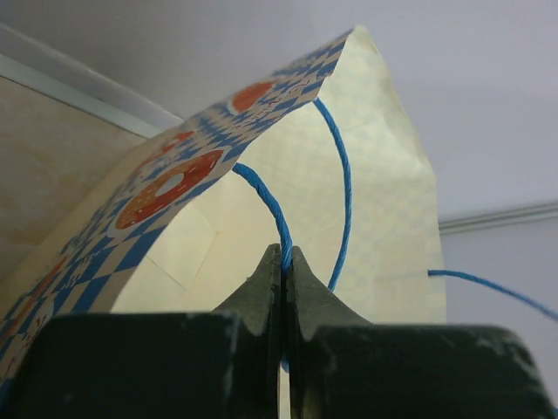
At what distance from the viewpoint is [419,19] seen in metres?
0.291

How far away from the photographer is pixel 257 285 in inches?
3.85

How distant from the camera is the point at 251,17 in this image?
0.932 feet

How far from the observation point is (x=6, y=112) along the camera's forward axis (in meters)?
0.282

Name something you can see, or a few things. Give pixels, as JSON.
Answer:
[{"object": "blue cord handle", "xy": [262, 196]}]

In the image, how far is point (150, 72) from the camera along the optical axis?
0.345 meters

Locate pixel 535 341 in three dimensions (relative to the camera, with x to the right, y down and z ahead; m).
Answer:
(0.599, 0.313, 0.800)

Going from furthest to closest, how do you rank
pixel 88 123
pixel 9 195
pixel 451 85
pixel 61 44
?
pixel 451 85, pixel 88 123, pixel 61 44, pixel 9 195

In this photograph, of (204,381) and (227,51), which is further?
(227,51)

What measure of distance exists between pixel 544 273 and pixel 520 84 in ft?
2.097

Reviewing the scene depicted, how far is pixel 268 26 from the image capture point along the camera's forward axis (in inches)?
11.59

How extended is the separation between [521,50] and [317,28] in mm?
207

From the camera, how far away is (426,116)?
44.2cm

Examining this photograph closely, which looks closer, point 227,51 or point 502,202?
point 227,51

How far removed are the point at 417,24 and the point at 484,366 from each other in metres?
0.335

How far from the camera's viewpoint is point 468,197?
0.776m

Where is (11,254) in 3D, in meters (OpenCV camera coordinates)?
(-0.214, 0.035, 0.265)

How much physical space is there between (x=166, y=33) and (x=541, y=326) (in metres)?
0.976
